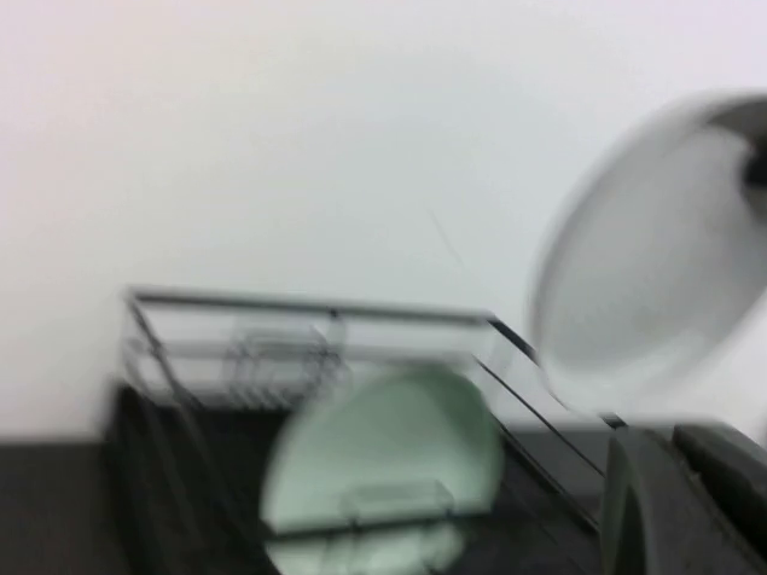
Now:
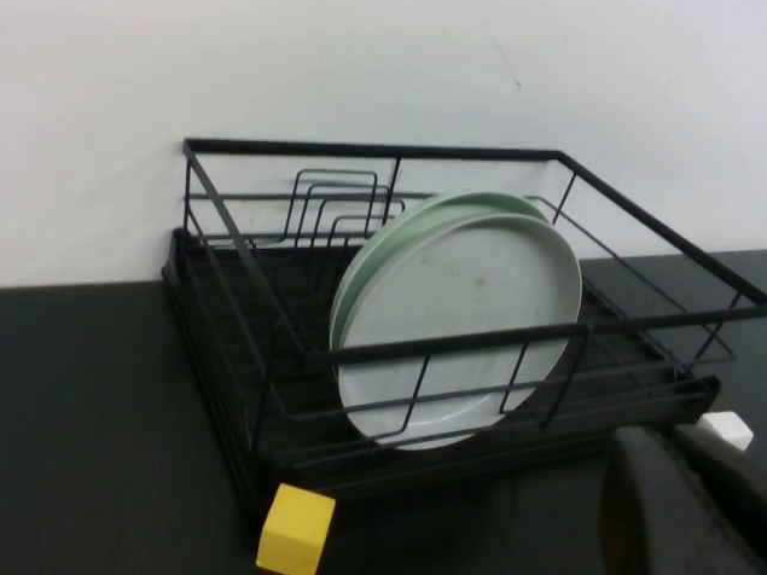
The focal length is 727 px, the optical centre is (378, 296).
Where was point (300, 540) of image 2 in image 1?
out of view
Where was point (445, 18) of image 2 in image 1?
[390, 199]
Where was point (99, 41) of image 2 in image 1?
[62, 202]
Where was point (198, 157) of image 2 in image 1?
[145, 310]
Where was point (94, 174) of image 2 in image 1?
[40, 324]
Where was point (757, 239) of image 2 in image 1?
[681, 410]
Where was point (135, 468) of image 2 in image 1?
out of view
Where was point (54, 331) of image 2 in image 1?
out of view
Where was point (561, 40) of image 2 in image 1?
[495, 222]
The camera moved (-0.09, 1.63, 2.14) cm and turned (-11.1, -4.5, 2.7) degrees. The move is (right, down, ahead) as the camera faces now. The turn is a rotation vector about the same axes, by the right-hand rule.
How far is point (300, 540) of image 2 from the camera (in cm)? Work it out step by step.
In image 1: out of view, so can't triangulate
Depth ≈ 43.0 cm
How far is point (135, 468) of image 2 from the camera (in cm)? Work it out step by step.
In image 1: out of view, so can't triangulate
Depth ≈ 48.5 cm
